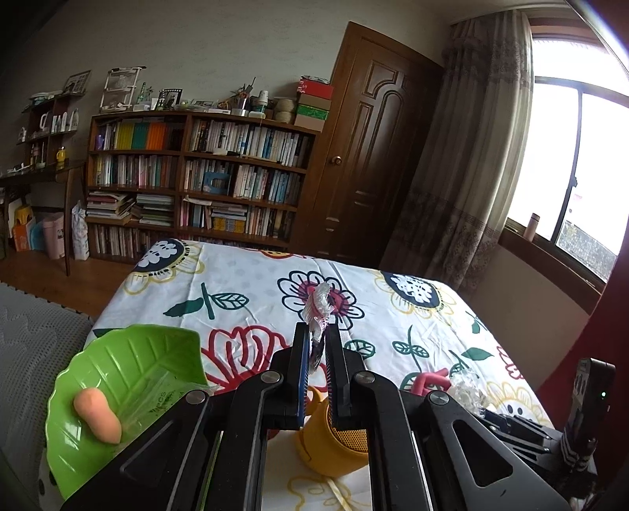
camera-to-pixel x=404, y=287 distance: 533 mm
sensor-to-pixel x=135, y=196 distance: 1249 mm
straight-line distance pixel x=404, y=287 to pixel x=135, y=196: 1667 mm
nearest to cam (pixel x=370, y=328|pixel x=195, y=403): pixel x=195, y=403
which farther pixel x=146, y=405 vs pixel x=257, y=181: pixel x=257, y=181
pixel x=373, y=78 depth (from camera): 1334 mm
